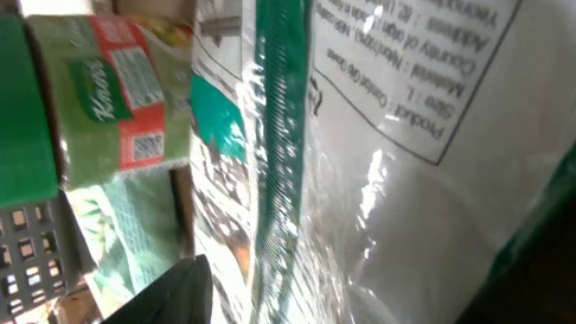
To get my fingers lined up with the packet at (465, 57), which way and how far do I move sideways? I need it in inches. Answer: right by 1.1 inches
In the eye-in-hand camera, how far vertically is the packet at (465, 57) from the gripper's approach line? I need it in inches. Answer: up by 2.2 inches
